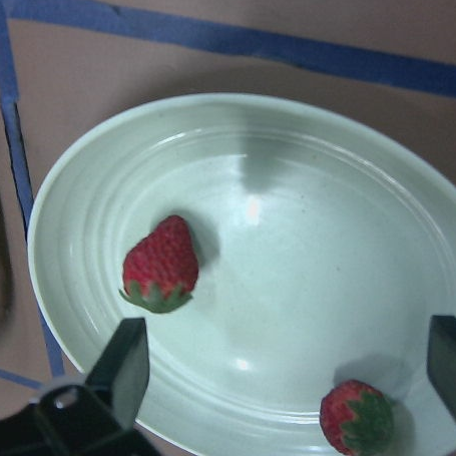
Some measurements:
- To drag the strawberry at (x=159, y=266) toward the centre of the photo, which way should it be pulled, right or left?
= right
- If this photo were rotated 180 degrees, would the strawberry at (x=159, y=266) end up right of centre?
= yes
